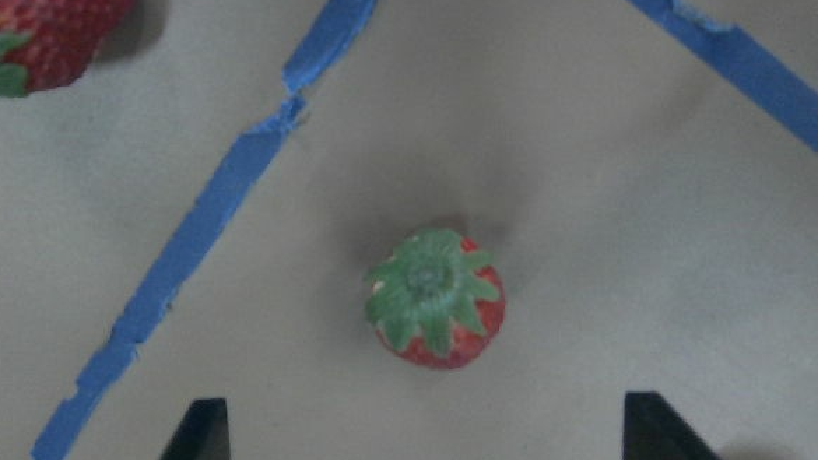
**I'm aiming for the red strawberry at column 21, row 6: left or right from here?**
left

